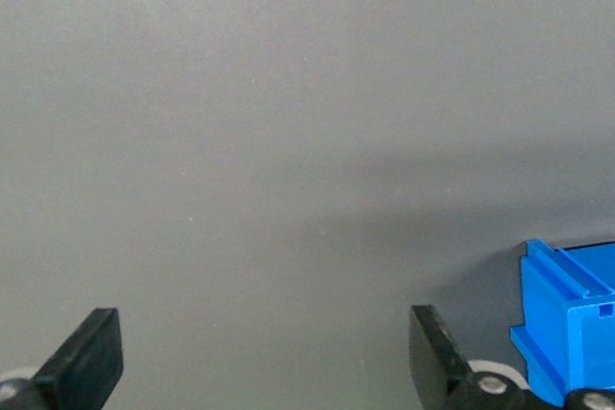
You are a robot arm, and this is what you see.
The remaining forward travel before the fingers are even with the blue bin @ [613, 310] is 28.2 centimeters.
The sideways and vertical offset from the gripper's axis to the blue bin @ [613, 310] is 30.3 centimeters right and 10.9 centimeters down.
